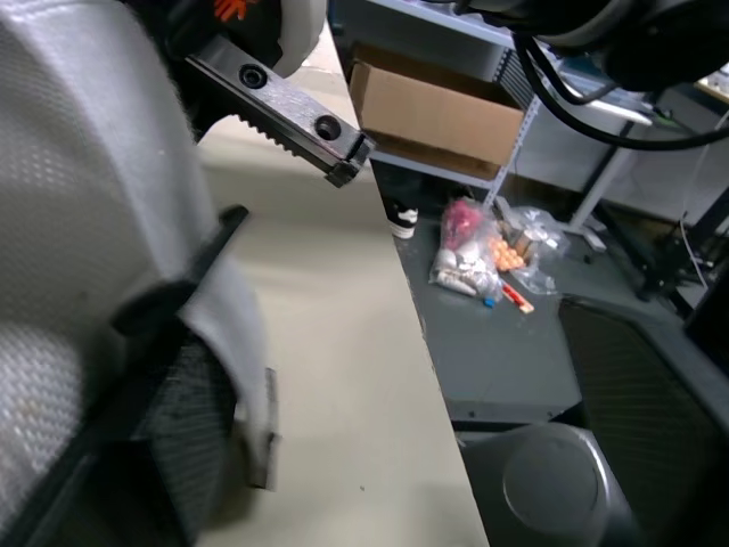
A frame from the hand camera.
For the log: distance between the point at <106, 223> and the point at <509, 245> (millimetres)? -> ~1643 mm
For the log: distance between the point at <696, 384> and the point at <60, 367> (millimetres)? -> ~84 mm
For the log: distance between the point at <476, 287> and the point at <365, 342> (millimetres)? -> ~1274 mm
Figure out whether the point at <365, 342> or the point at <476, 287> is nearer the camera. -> the point at <365, 342>
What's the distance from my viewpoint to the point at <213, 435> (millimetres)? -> ~71 mm
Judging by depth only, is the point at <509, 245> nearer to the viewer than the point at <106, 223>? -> no
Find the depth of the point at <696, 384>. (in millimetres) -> ~61 mm
